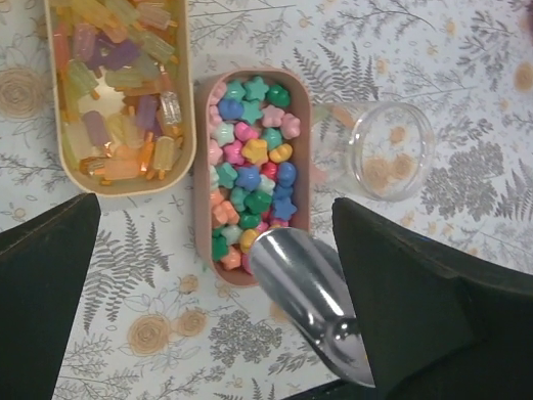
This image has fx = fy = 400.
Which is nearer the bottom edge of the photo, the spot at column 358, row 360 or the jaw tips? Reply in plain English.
The spot at column 358, row 360 is nearer the bottom of the photo than the jaw tips.
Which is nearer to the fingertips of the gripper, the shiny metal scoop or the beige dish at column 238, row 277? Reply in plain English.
That's the shiny metal scoop.
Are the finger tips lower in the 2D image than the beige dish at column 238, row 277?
No.
